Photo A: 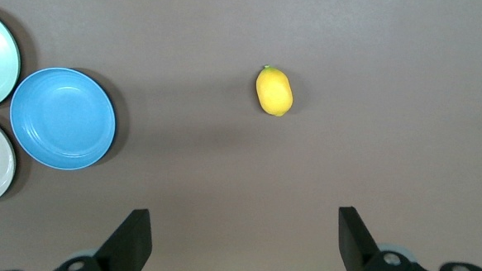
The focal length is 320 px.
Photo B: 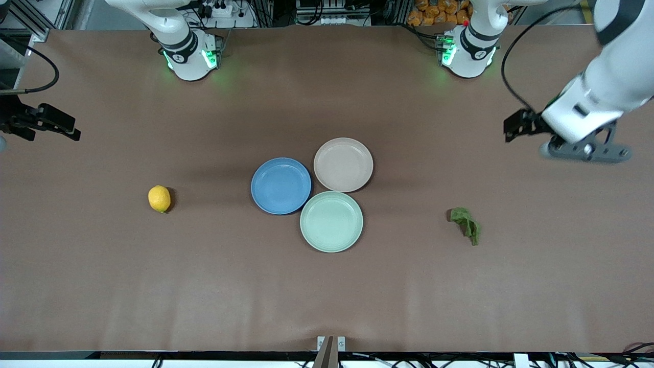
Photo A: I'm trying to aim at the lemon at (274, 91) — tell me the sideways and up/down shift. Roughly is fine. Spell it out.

twenty-nine millimetres right and twenty-three millimetres up

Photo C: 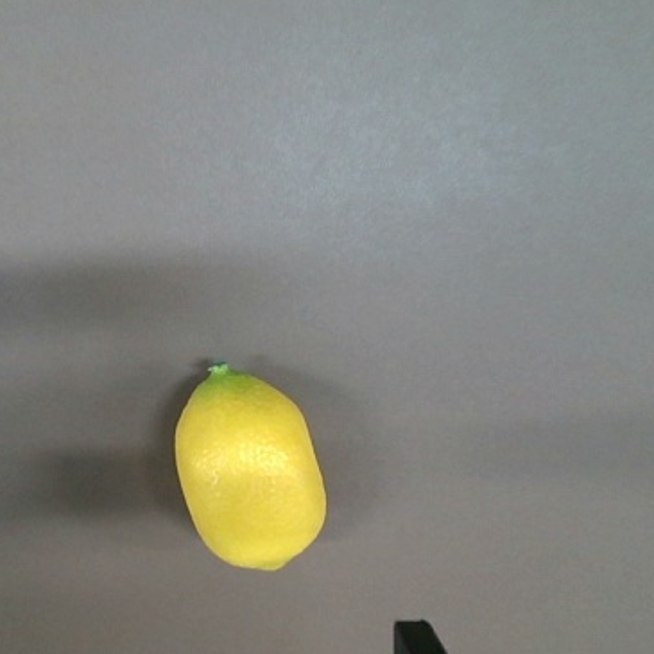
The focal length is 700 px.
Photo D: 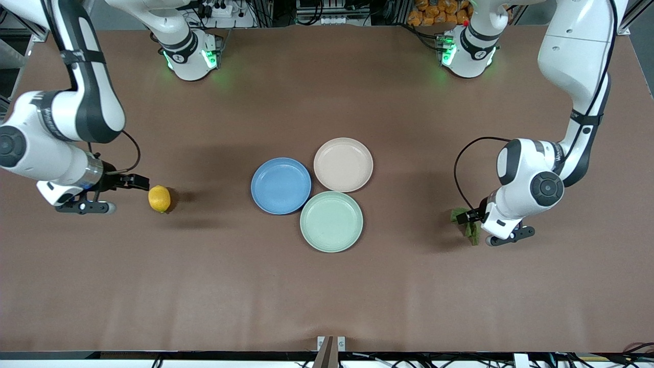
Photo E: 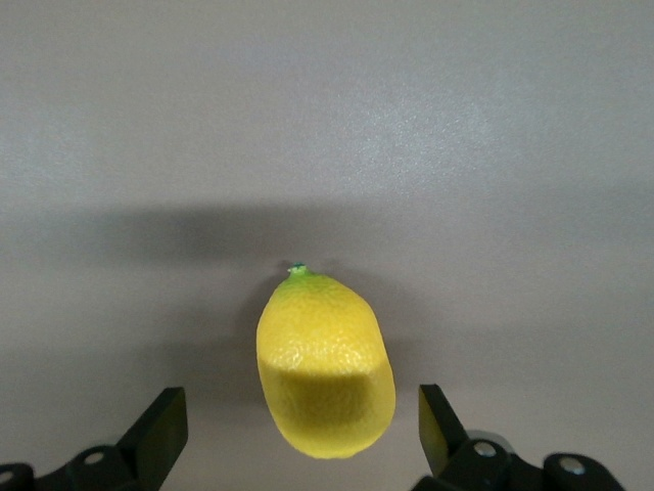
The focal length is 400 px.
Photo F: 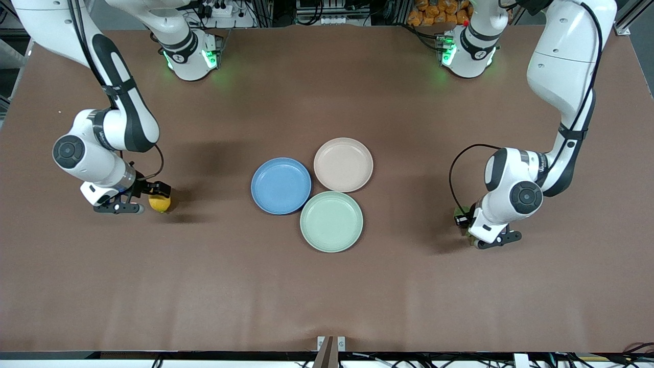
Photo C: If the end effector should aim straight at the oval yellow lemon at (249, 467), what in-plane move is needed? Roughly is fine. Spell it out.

seventeen millimetres right and twelve millimetres up

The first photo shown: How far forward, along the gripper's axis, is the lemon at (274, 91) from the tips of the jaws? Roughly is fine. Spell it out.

three hundred eighty-five millimetres

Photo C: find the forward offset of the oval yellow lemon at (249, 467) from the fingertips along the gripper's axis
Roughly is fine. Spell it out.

one hundred thirteen millimetres

